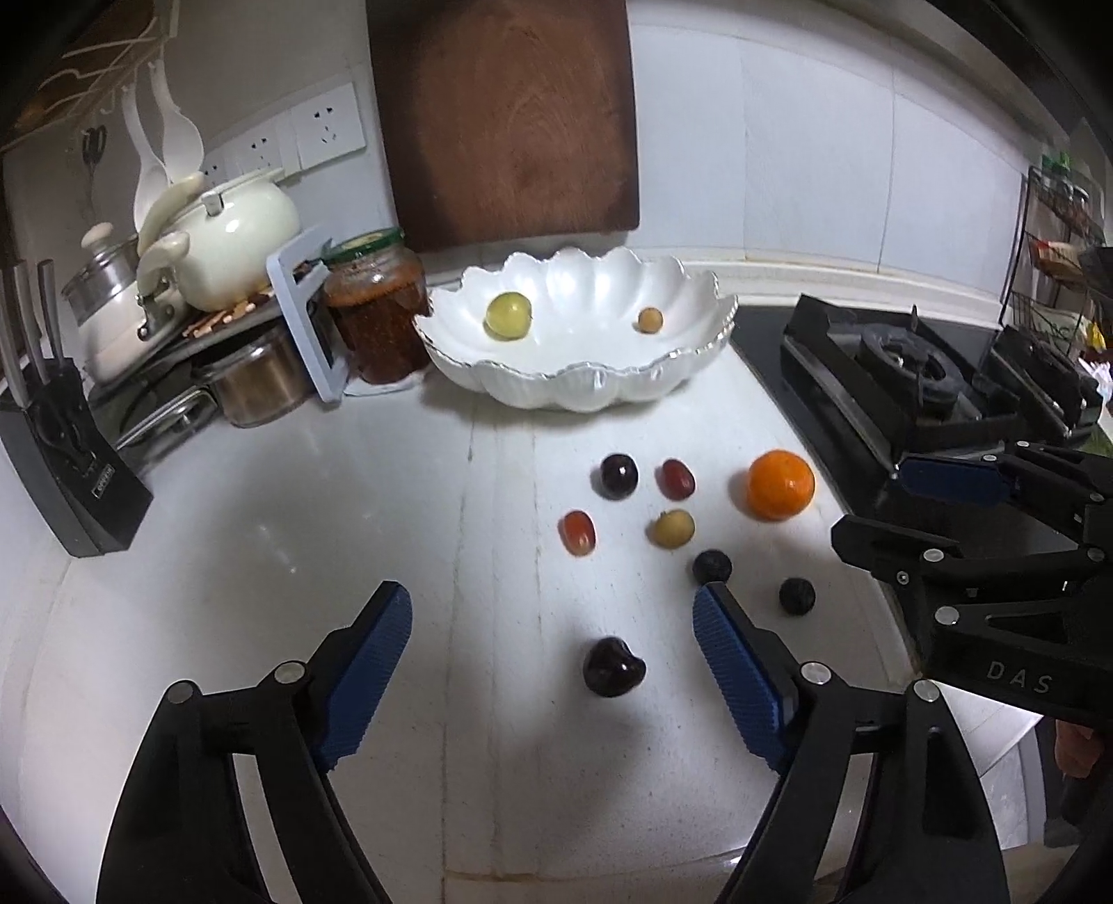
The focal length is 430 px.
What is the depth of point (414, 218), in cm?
39.4
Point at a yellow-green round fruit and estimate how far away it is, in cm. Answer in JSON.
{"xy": [508, 318], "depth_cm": 39.7}
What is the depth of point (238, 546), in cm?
27.3
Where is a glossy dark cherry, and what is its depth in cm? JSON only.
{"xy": [612, 670], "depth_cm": 17.4}
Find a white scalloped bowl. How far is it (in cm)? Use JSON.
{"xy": [589, 318], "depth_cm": 44.4}
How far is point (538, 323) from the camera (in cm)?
43.9
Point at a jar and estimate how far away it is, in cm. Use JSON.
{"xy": [376, 293], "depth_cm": 33.2}
